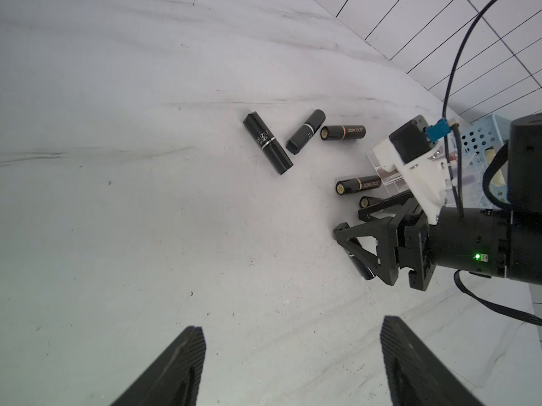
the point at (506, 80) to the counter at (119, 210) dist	0.75m
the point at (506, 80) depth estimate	0.48m
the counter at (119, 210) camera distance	0.20m
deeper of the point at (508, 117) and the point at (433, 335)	The point at (508, 117)
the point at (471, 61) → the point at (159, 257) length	0.66m
